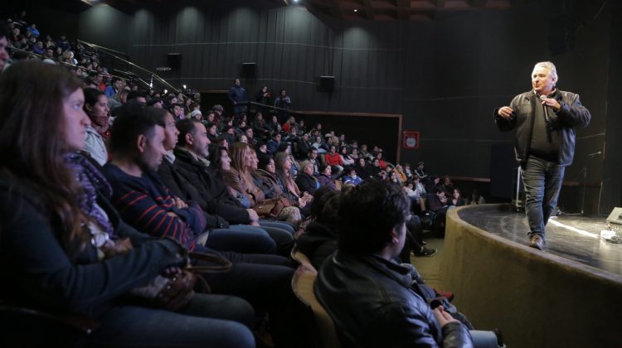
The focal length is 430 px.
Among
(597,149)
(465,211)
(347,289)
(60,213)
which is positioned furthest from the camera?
(597,149)

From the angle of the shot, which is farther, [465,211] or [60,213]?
[465,211]

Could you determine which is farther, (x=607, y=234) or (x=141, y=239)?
(x=607, y=234)

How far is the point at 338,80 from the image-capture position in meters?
12.3

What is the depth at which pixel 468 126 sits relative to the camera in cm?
1075

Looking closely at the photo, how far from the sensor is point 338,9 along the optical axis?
11.7 meters

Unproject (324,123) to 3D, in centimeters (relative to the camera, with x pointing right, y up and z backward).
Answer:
(40, 147, -1249)

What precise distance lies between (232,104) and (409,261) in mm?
8204

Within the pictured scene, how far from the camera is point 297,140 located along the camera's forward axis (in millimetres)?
8891

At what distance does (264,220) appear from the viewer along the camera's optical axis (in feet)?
9.93

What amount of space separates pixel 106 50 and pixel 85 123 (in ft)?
46.2

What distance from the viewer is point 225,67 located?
12836 millimetres

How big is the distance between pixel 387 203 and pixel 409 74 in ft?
36.9

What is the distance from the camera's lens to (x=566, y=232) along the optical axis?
3.44 metres

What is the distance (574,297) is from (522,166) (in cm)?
143

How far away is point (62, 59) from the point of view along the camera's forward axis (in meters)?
8.15

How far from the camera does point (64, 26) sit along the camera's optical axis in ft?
45.8

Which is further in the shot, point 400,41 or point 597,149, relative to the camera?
point 400,41

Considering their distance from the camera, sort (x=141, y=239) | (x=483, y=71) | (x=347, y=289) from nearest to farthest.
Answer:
(x=347, y=289), (x=141, y=239), (x=483, y=71)

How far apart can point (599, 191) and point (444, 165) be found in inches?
209

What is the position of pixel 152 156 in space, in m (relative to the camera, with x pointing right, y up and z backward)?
(-0.61, 0.07, -1.66)

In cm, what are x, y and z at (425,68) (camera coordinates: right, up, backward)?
(304, 282, -1155)

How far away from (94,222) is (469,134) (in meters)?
10.7
